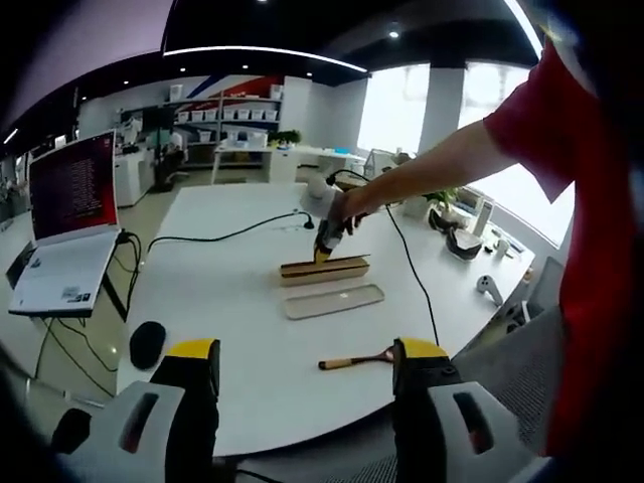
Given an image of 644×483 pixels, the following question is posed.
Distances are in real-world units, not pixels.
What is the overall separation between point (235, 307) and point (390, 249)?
0.533 metres

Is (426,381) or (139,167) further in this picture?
(139,167)

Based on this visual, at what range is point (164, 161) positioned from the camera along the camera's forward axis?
329.9 cm

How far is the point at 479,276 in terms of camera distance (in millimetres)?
618

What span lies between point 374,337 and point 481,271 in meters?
0.617

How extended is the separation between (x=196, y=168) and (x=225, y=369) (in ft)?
18.936

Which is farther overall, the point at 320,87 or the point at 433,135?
the point at 320,87

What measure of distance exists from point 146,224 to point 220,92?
14.092 ft

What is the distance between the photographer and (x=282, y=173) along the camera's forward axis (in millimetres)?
2980

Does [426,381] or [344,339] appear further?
[344,339]

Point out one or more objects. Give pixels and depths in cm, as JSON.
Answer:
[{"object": "spoon", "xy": [352, 361], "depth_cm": 32.0}, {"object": "cutlery case", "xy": [325, 269], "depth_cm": 51.9}]

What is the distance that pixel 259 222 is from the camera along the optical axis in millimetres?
684

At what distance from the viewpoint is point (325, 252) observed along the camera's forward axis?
46.9cm

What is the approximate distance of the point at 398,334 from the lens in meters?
0.386

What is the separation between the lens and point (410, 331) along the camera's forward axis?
393 mm

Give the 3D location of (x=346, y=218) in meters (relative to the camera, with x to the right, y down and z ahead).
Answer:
(0.064, -0.051, 0.427)

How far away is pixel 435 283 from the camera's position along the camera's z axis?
0.557 m

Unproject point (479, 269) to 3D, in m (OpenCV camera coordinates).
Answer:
(0.665, 0.102, 0.668)
